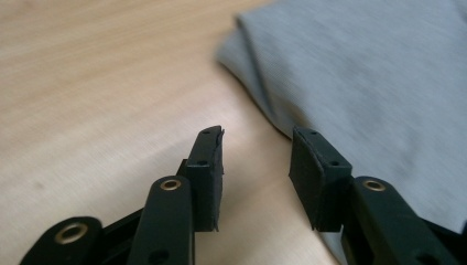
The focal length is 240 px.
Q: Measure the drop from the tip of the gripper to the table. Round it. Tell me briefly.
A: The fingertips are 2 cm off the table.
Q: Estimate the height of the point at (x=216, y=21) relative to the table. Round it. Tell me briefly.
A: Relative to the table, the height of the point at (x=216, y=21) is 0 cm.
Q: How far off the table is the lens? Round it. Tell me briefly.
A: The camera is 12 cm above the table.
